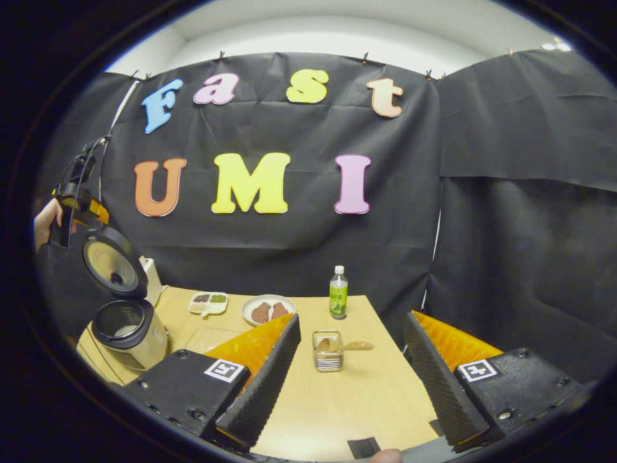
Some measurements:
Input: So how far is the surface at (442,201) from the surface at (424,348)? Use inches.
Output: Roughly 43.2 inches.
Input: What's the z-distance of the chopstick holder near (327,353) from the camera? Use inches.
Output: Roughly 16.9 inches.
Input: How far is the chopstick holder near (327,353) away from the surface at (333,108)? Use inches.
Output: Roughly 44.8 inches.
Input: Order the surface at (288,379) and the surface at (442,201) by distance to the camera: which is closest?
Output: The surface at (288,379).
